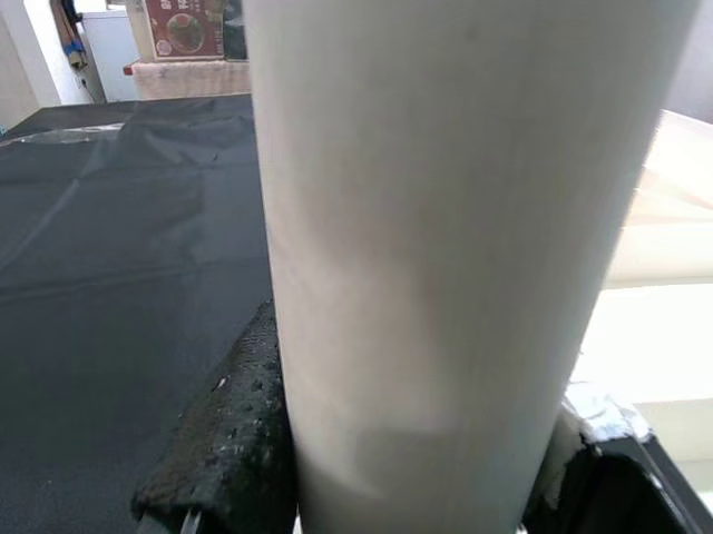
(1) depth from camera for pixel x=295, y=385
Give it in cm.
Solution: 5.8 cm or so.
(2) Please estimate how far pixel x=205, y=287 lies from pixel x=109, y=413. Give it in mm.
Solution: Approximately 104 mm.
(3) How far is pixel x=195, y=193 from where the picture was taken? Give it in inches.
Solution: 17.0 in.
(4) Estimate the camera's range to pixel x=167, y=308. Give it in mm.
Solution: Maybe 275 mm.
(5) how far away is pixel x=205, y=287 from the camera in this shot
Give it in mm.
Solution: Somewhere near 295 mm.
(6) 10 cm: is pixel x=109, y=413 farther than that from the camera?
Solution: Yes.
